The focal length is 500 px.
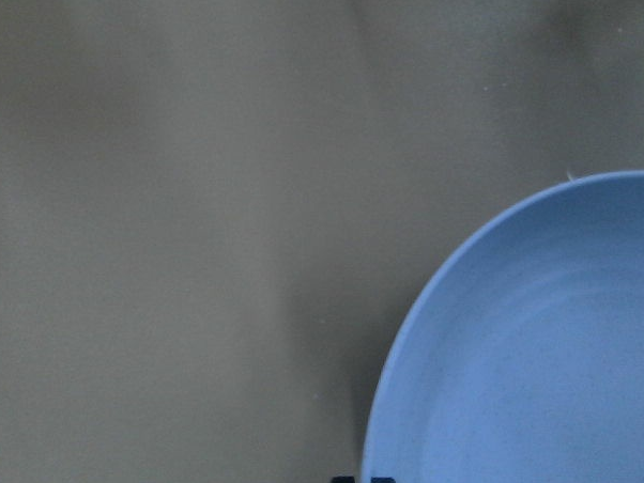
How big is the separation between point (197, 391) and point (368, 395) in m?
0.07

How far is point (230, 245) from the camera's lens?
0.647 ft

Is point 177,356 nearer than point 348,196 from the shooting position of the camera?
Yes

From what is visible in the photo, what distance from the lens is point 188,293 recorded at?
0.630 ft

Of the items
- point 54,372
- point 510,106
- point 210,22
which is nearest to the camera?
point 54,372

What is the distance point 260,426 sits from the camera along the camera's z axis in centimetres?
19.0

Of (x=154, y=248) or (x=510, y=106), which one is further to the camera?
(x=510, y=106)

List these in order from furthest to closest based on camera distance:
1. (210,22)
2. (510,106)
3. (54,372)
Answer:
(510,106) > (210,22) > (54,372)

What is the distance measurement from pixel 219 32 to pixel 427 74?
92 mm

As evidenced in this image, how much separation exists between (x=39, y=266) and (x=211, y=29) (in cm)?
11.6

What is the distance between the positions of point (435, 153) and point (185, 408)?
14.7 cm

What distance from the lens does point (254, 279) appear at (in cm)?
19.7

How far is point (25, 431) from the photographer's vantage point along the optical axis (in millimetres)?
177

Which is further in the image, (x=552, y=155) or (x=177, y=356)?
(x=552, y=155)

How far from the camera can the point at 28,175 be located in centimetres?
18.7

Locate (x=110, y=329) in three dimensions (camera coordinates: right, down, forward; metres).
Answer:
(-0.078, 0.033, 0.186)

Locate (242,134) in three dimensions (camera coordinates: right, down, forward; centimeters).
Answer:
(-3.3, -4.4, 20.4)

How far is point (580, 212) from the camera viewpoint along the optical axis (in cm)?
18.6

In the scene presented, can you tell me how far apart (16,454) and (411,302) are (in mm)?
156

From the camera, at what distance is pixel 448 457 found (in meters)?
0.18

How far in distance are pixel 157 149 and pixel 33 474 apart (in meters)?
0.13

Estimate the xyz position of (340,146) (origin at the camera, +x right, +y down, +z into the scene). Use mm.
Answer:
(8, -40, 211)

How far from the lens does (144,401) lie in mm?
185
